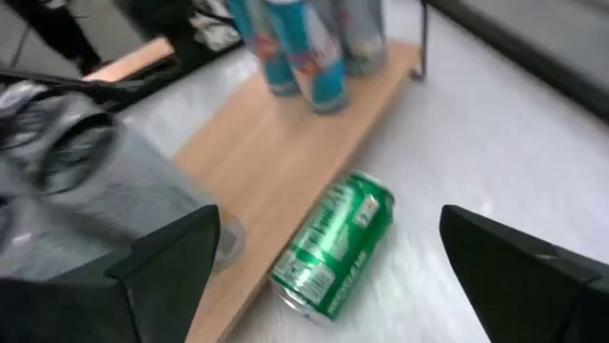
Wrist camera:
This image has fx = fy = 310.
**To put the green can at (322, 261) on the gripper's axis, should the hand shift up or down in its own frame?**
down

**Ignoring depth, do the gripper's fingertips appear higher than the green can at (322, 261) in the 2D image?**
yes

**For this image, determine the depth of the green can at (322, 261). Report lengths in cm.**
23.5 cm

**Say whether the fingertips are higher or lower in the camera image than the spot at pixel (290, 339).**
higher

